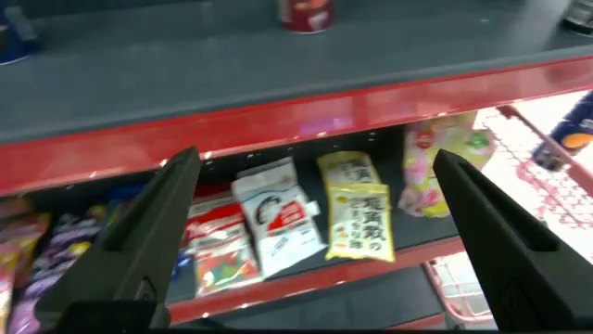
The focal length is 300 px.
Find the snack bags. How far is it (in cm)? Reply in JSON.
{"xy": [357, 209], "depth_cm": 66.6}
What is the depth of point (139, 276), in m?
0.076
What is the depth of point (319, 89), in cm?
28.4
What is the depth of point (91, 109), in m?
0.274
